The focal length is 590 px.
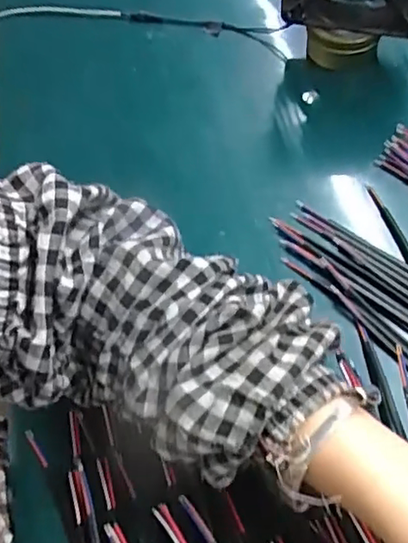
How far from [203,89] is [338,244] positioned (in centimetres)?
20.5

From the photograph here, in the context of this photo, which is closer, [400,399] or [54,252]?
[54,252]

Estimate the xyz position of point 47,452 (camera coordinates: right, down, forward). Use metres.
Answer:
(-0.094, 0.110, 0.367)

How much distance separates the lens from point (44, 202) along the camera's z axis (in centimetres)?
26.1

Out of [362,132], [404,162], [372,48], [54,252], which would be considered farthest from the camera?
[362,132]

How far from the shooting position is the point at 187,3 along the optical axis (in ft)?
1.92

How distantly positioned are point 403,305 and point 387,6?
26.7 centimetres

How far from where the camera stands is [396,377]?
36.5 centimetres

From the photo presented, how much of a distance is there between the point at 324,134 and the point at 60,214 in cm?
39.1

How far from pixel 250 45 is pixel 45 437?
39.0 cm

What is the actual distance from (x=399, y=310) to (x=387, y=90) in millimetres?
234

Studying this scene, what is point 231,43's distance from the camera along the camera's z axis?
557 mm

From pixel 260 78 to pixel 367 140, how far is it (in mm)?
120

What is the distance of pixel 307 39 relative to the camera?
513 millimetres

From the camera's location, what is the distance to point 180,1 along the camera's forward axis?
59.0 centimetres

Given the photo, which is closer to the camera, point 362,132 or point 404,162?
point 404,162

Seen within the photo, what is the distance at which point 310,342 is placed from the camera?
0.25 m

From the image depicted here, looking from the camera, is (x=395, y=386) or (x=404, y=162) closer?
(x=395, y=386)

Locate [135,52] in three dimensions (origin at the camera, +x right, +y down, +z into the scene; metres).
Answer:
(-0.062, -0.202, 0.561)

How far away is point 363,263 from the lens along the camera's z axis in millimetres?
415

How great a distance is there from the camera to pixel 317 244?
428mm

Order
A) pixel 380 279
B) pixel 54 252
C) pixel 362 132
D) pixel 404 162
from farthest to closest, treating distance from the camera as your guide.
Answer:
1. pixel 362 132
2. pixel 404 162
3. pixel 380 279
4. pixel 54 252

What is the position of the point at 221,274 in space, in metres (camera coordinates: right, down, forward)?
(0.009, 0.002, 0.277)
